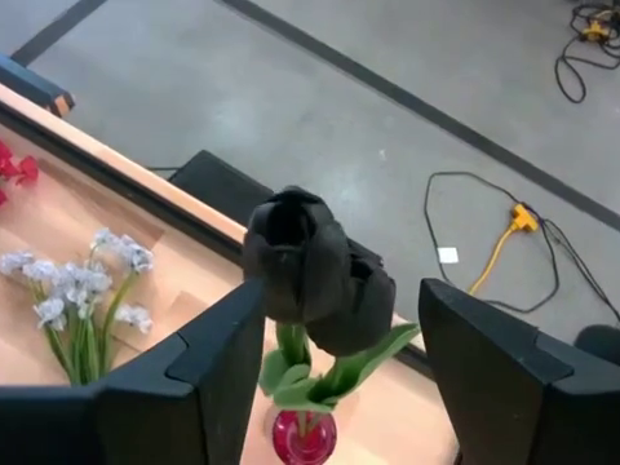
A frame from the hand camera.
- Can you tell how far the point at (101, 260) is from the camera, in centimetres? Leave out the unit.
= 45.2
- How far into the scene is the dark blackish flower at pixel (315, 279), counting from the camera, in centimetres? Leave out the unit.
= 12.4
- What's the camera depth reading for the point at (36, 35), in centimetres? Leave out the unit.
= 152.8
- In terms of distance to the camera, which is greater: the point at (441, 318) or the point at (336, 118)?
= point at (336, 118)
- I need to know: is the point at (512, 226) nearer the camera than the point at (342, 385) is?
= no
